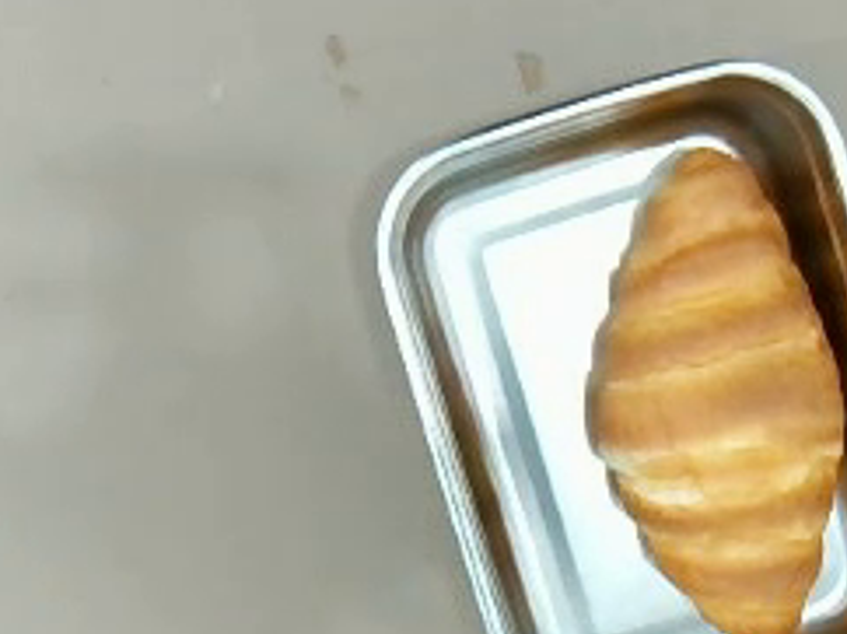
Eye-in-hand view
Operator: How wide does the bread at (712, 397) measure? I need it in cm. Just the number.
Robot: 7.0
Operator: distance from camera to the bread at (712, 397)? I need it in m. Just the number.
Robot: 0.330
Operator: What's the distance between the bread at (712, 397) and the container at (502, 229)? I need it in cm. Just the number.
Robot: 8.1
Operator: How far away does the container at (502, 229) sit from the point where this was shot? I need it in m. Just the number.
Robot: 0.368
